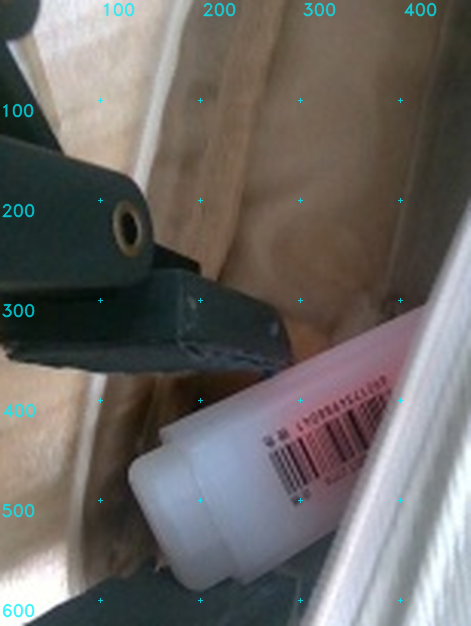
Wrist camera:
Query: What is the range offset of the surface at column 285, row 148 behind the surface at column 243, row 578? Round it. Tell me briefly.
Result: Close to 4 centimeters.
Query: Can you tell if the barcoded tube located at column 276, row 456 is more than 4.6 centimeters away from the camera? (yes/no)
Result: Yes.
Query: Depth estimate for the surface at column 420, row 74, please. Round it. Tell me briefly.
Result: About 14 centimeters from the camera.
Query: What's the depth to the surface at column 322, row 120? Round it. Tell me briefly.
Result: That's 13 centimeters.
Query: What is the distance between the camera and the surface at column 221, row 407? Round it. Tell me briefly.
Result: It's about 9 centimeters away.
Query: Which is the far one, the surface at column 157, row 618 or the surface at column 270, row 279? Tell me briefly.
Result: It's the surface at column 270, row 279.
